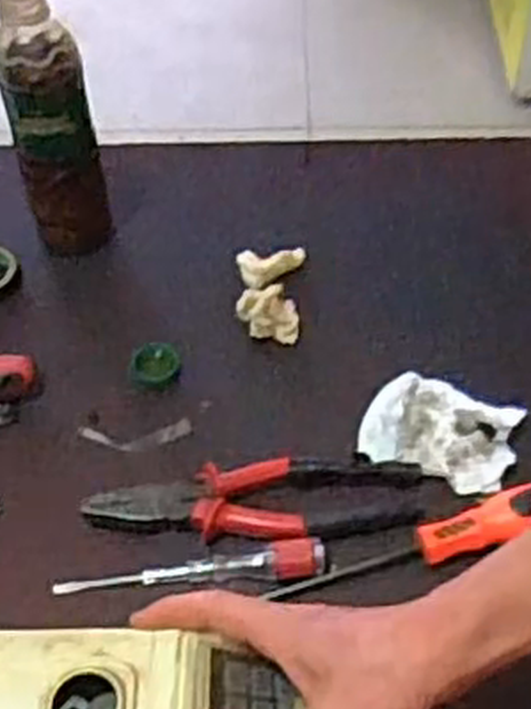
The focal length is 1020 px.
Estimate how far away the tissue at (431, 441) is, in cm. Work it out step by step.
Opposite edges: (365, 410), (516, 462)
True span across the view ≈ 10.8 cm
Span in pixels = sqrt((516 - 365)^2 + (462 - 410)^2) = 160 px
Distance = focal length * true span / span in pixels = 1020 * 10.8 / 160 = 68.8 cm
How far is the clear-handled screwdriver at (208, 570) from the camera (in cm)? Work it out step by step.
Opposite edges: (52, 593), (328, 555)
True span across the view ≈ 17.1 cm
Span in pixels = sqrt((328 - 52)^2 + (593 - 555)^2) = 279 px
Distance = focal length * true span / span in pixels = 1020 * 17.1 / 279 = 62.5 cm
